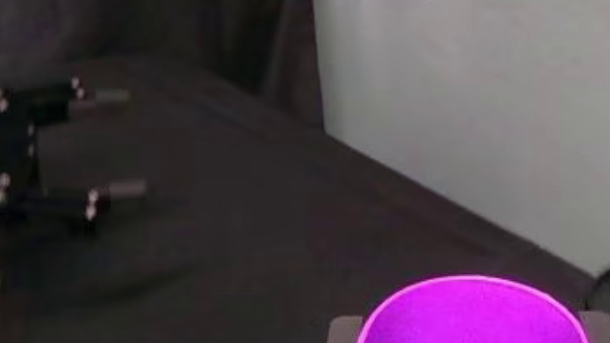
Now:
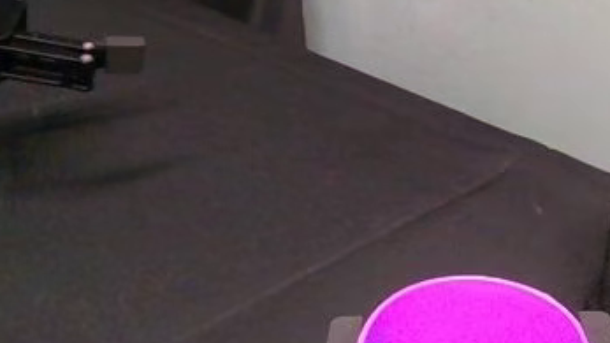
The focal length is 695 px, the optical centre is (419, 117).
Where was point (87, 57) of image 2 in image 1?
[91, 210]
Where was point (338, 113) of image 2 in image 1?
[340, 208]
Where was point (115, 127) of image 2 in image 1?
[128, 230]
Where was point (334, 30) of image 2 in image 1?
[350, 84]
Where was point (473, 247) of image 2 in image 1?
out of view
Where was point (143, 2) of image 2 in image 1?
[162, 72]
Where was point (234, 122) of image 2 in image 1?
[240, 221]
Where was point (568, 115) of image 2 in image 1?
[575, 176]
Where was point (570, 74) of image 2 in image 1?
[576, 137]
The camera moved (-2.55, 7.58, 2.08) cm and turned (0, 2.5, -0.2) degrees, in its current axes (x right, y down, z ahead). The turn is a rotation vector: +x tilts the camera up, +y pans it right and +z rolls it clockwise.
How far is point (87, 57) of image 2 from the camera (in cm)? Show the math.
Match in image 1: (91, 210)
Lens distortion: small
With the camera's turn undone = (91, 210) rotated by (0, -2.5, 0.2) degrees = (53, 211)
Disparity in y = 211 − 57 = 154 px
Pixels from centre = 211 − 117 = 94 px
Depth = (focal length × move down − pixels from centre × move ahead) / disparity = (695 × 7.58 − 94 × 2.08) / 154 = (5268.1 − 195.52) / 154 = 5072.58 / 154 = 32.9 cm
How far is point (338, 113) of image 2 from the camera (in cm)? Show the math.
Match in image 1: (340, 208)
Lens distortion: small
With the camera's turn undone = (340, 208) rotated by (0, -2.5, 0.2) degrees = (309, 208)
Disparity in y = 208 − 113 = 95 px
Pixels from centre = 208 − 117 = 91 px
Depth = (focal length × move down − pixels from centre × move ahead) / disparity = (695 × 7.58 − 91 × 2.08) / 95 = (5268.1 − 189.28) / 95 = 5078.82 / 95 = 53.5 cm
